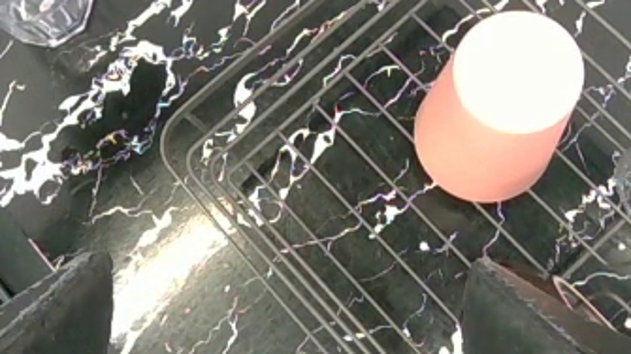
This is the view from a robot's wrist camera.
(1) Compared to the dish rack at [294, 147], is the salmon-pink cup more to the left or to the right in this photo?
Options: left | right
Solution: right
(2) Depth check: is the dish rack at [294, 147] closer to or farther from the camera than the salmon-pink cup is? Answer closer or farther.
Options: farther | closer
Solution: farther
